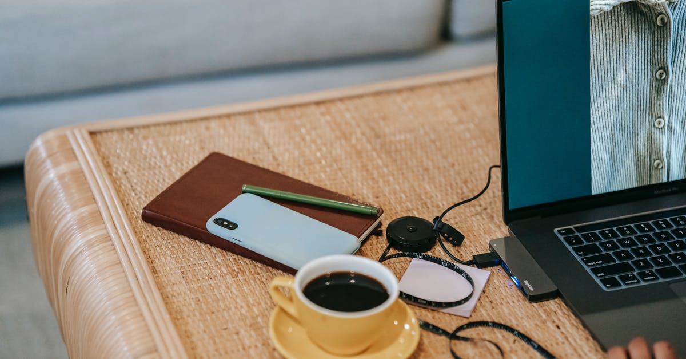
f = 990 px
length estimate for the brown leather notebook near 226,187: 21.8 centimetres
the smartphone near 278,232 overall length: 13.5 centimetres
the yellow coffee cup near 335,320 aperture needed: 9.5 centimetres
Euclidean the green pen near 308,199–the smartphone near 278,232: 6.0 centimetres
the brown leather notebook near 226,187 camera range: 93.5 centimetres
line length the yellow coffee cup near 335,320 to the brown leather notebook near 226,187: 24.8 centimetres
